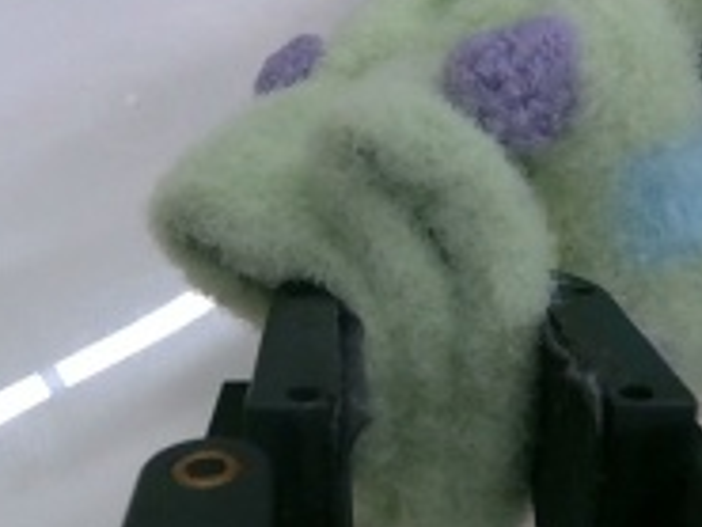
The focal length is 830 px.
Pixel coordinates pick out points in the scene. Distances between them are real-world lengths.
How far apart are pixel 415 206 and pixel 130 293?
0.119m

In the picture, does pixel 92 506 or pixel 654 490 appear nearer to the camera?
pixel 654 490

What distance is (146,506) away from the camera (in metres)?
0.064

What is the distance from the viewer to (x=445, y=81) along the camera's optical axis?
0.091m

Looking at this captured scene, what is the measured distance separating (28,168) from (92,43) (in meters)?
0.041

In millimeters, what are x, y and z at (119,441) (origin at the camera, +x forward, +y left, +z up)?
(177, 50, -38)

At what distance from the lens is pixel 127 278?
0.194 metres

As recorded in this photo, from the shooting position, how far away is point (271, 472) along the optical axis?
2.69 inches

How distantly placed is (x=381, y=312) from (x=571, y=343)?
21 millimetres

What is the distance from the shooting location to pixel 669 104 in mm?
93

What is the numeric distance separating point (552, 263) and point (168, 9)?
0.553 feet

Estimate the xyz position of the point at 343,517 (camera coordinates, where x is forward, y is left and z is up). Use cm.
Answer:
(7.4, 0.1, -2.3)

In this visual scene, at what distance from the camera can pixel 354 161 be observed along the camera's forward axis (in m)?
0.089

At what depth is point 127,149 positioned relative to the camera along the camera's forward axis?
20.8 cm

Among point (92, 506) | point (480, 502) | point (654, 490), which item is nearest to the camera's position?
point (654, 490)

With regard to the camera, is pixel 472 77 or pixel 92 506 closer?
pixel 472 77

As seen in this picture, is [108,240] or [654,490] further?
[108,240]

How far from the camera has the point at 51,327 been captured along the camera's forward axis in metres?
0.183

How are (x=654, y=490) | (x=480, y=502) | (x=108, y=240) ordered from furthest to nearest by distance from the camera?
(x=108, y=240) → (x=480, y=502) → (x=654, y=490)

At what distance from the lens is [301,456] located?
0.073 meters

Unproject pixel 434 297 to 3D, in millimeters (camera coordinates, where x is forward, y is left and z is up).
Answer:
(89, -9, -4)
